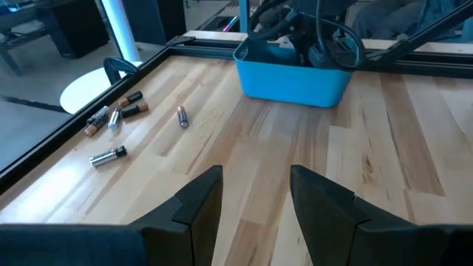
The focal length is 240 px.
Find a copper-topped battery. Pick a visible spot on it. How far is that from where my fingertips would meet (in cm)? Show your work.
Where the fingertips would meet: at (260, 177), depth ≈ 11.0 cm
Copper-topped battery: at (135, 97), depth ≈ 46.9 cm
Forward = object depth - fingertip depth = 46.9 - 11.0 = 35.9 cm
Right of the fingertips ≈ -21.1 cm
Down from the fingertips ≈ -9.4 cm
Distance = √(forward² + right² + down²) = √(35.9² + (-21.1)² + (-9.4)²) = 42.7 cm
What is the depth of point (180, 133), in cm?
39.2
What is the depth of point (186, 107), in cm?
44.7
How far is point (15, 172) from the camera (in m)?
0.331
